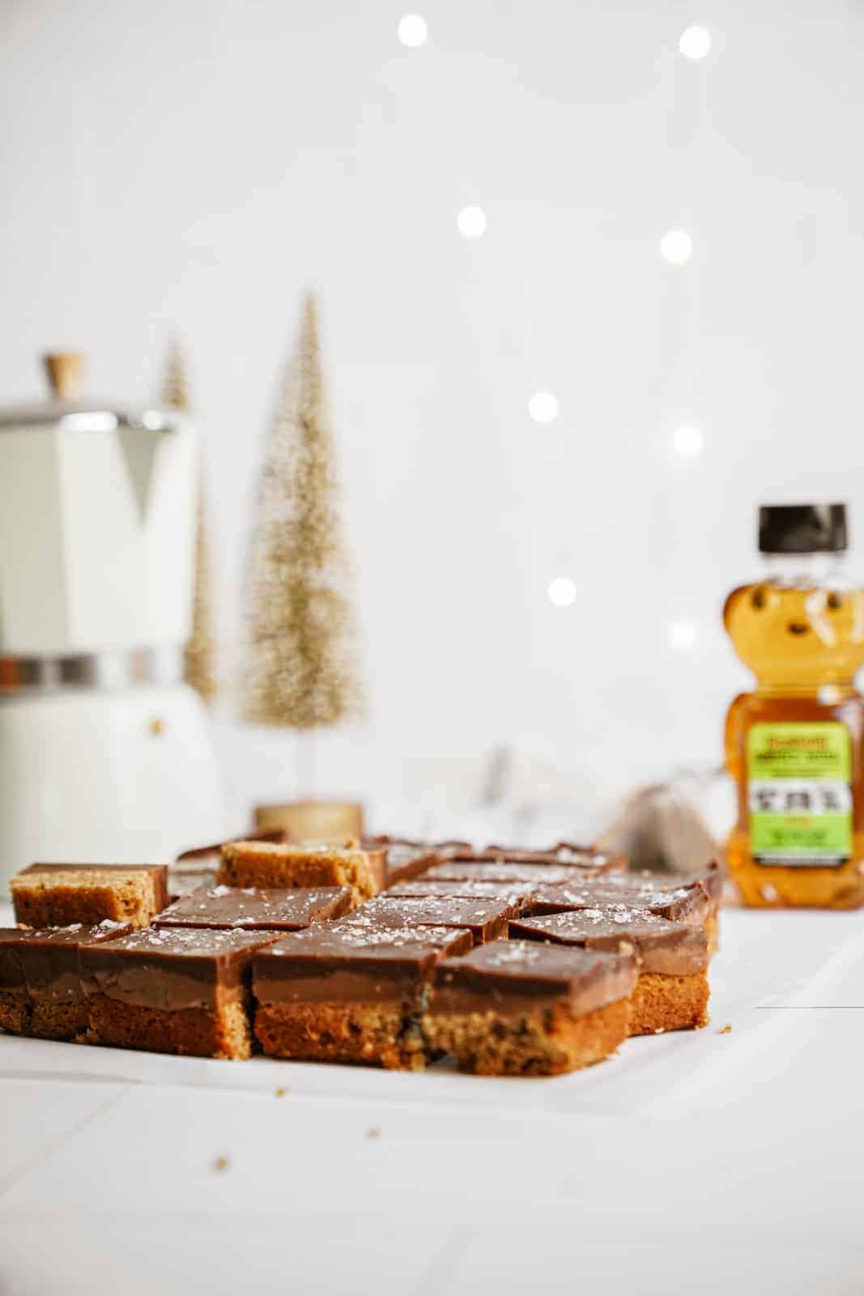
Question: From this vantage point, how far off is the tall bottle brush tree @ <300, 565>?
A) 53.1 cm B) 29.2 cm C) 96.8 cm D) 16.0 cm
Answer: C)

Question: Relative to the camera, is the surface at <632, 270> nearer than the green honey bottle label?
A) No B) Yes
Answer: A)

Question: Compare the surface at <721, 471> with the honey bottle black cap: which one is closer to the camera?
A) the surface at <721, 471> B) the honey bottle black cap
Answer: B)

Question: I'm wondering how far the green honey bottle label @ <799, 794> is from the tall bottle brush tree @ <300, 565>.
A) 27.0 cm B) 12.5 cm
Answer: A)

Question: What's the distance to the surface at <664, 638> from the camera position?
A) 106.7 cm B) 62.6 cm
Answer: A)

